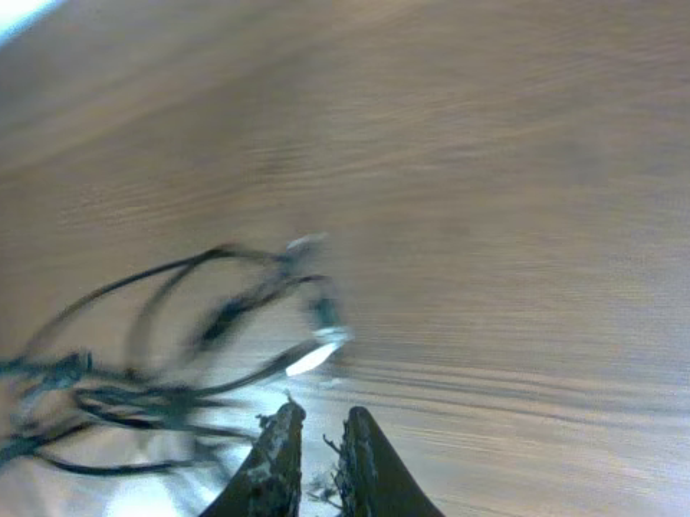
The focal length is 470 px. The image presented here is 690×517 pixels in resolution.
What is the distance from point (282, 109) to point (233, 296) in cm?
16.7

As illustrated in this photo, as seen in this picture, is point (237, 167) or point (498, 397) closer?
point (498, 397)

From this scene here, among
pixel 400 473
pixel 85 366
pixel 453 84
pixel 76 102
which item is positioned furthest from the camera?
pixel 85 366

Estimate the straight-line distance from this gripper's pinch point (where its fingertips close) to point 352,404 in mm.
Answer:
285

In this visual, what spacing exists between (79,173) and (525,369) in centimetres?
48.9

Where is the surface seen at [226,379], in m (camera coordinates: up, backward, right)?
(-0.114, -0.435, -0.112)

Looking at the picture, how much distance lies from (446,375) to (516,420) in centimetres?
5.2

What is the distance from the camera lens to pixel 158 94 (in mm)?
426

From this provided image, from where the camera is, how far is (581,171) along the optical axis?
0.267 m

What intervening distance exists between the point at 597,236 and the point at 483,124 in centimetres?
9.3

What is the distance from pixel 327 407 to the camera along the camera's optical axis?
38.0cm

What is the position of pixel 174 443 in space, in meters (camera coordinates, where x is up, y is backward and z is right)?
(-0.196, -0.487, -0.181)

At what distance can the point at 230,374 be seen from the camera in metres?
0.431

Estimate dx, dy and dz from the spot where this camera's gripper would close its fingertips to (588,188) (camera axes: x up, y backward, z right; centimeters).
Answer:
(7.4, -17.1, 14.0)

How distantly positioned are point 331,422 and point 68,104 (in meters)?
0.440

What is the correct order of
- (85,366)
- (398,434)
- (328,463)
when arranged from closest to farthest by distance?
(398,434), (328,463), (85,366)

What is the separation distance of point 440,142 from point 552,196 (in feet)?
0.249

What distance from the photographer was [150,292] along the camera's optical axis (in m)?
0.474

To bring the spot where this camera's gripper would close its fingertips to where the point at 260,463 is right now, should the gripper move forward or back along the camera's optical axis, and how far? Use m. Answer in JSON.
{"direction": "back", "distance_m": 0.027}

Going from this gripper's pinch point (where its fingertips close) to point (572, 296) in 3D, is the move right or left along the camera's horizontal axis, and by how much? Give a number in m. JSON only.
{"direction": "right", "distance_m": 0.137}

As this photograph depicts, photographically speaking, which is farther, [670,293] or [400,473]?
[670,293]

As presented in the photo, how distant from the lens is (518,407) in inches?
11.94

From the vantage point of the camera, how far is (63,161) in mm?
520

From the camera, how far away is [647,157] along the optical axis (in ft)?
0.821

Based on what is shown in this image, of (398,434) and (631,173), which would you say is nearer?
(631,173)

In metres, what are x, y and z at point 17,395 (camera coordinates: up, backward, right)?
(-0.201, -0.659, -0.478)

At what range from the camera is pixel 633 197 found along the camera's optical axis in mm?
256
